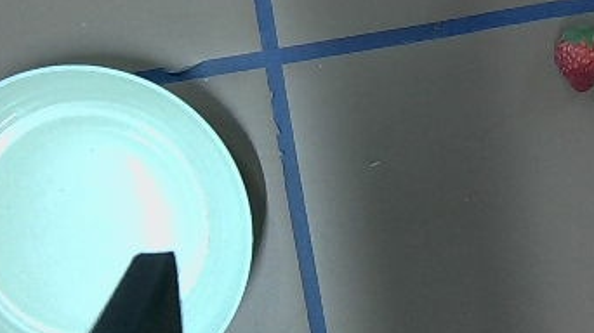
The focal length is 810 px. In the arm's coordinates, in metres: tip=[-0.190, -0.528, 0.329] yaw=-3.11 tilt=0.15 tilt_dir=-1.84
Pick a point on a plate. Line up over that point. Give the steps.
Plate: pixel (68, 170)
Where the gripper would land: (372, 107)
Gap right in the image ≈ -0.173 m
Gap up in the image ≈ -0.033 m
Image right, in the arm's axes = (cos(yaw), sin(yaw)) = (cos(-3.11), sin(-3.11)) = (-1.000, -0.032)
Image up, in the arm's axes = (-sin(yaw), cos(yaw)) = (0.032, -1.000)
Move = gap right · image right + gap up · image up = -0.173 · (-1.000, -0.032) + (-0.033) · (0.032, -1.000) = (0.172, 0.039) m
Goal = tip + move = (-0.190, -0.528) + (0.172, 0.039) = (-0.018, -0.489) m
Length of the move = √(0.172² + 0.039²) = 0.176 m
Lined up to begin with (within 0.02 m)? 0.176 ≥ 0.02, so no
